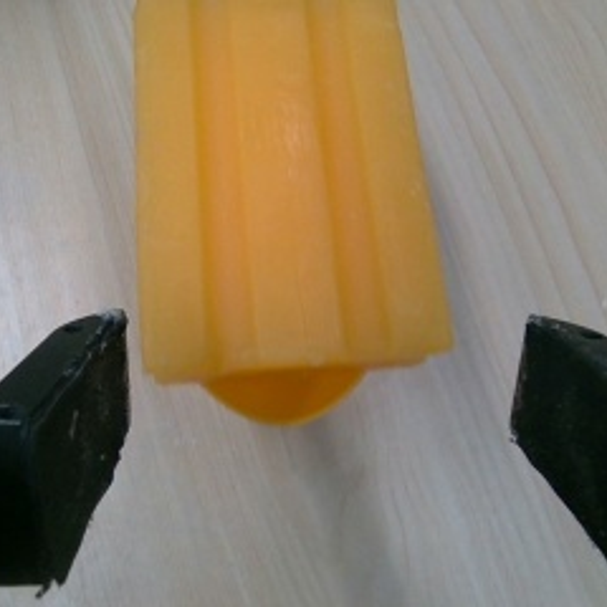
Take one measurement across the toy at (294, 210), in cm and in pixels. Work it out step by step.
Physical span ≈ 7.0 cm
Endpoints: (136, 213), (430, 209)
Apparent span = √((430 - 136)² + (213 - 209)²) = 294 px
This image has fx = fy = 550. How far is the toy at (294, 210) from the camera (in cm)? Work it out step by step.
Depth = focal length · physical span / apparent span = 550 · 7.0 / 294 = 13.1 cm
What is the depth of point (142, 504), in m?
0.19
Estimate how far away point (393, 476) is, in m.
0.20
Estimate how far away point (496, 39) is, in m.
0.25
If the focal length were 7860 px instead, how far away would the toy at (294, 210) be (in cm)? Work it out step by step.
Depth = focal length · physical span / apparent span = 7860 · 7.0 / 294 = 187.1 cm
